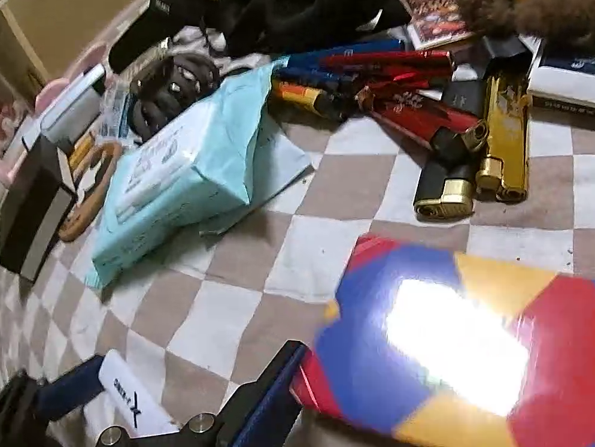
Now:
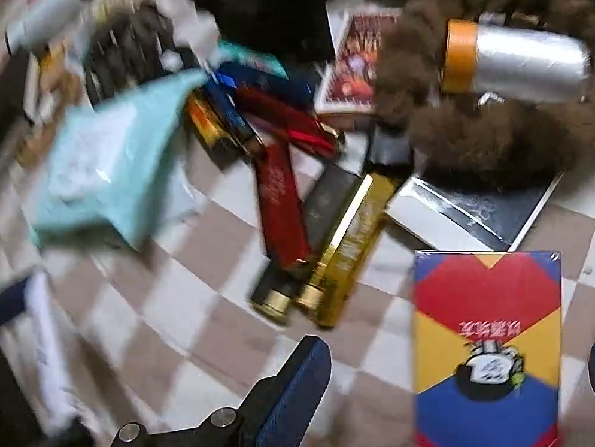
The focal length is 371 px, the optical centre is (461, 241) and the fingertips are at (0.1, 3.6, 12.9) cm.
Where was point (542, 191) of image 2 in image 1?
out of view
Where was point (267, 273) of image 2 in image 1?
[426, 176]
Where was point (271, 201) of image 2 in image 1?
[411, 108]
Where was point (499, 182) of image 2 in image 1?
out of view
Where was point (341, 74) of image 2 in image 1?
[422, 26]
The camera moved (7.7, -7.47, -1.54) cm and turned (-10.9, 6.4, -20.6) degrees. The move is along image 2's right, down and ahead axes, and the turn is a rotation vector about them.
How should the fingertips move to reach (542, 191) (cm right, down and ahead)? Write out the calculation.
Same point in image 1: out of view, so can't triangulate
Estimated depth ~ 17.4 cm
Right of the camera = (x - centre x) * depth / focal length = (542 - 461) * 17.4 / 371 = 3.8 cm
Down from the camera = (y - centre y) * depth / focal length = (191 - 241) * 17.4 / 371 = -2.3 cm
Offset = (right, down, depth) - fingertips = (3.8, -2.3, 17.4) - (0.1, 3.6, 12.9) = (3.7, -5.9, 4.5) cm
Between the fingers? no
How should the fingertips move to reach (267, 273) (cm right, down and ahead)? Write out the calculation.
Same point in image 1: (426, 176)
Lens distortion: noticeable, but triangulation still works here
With the camera's turn undone = (426, 176) rotated by (10.9, -6.4, 20.6) degrees = (421, 83)
Shift in y = 83 - 273 = -190 px
Pixels from centre = 83 - 241 = -158 px
Depth = (focal length * move down - pixels from centre * move ahead) / shift = (371 * (-7.47) - (-158) * (-1.54)) / (-190) = (-2771.37 - 243.32) / (-190) = -3014.69 / (-190) = 15.9 cm
Right of the camera ~ -9.3 cm
Down from the camera ~ 1.5 cm
Offset = (right, down, depth) - fingertips = (-9.3, 1.5, 15.9) - (0.1, 3.6, 12.9) = (-9.4, -2.1, 3.0) cm
Between the fingers? no
